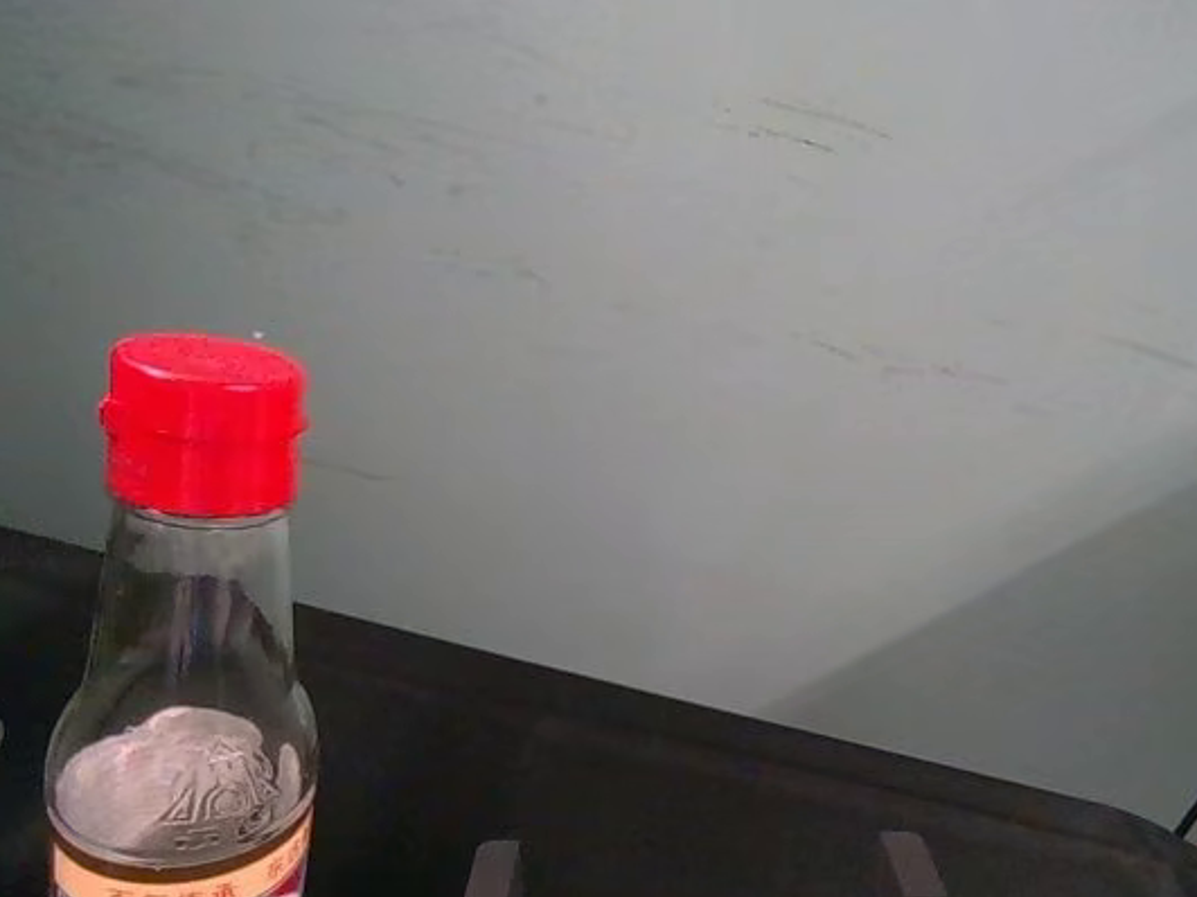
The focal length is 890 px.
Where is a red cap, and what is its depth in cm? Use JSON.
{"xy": [201, 413], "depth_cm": 15.3}
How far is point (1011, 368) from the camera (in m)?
0.64
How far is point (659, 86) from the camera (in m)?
0.59
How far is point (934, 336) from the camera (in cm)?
63.8
